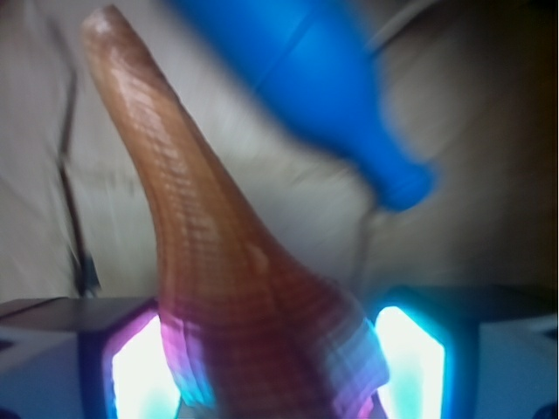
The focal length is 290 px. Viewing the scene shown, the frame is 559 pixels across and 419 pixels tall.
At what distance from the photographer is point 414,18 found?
0.093 m

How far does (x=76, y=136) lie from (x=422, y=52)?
123 mm

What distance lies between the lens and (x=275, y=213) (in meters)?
0.102

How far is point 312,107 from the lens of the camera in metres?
0.079

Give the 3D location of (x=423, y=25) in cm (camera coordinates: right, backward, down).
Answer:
(5.5, -9.3, -6.5)

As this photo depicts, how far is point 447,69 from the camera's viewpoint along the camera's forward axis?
0.096m

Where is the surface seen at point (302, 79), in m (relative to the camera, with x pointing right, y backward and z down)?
(0.010, -0.075, -0.035)

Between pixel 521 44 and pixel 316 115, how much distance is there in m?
0.088

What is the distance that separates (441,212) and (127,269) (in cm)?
11.7

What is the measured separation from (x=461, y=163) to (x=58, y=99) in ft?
0.470

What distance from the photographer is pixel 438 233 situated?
0.104 meters

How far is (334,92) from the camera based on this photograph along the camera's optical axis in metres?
0.076

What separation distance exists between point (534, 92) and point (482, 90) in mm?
21

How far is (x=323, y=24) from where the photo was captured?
0.070m

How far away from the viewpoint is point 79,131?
0.095m

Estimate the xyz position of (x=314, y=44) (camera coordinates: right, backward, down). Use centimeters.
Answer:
(1.3, -7.1, -4.3)

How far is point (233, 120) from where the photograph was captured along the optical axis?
9.7cm
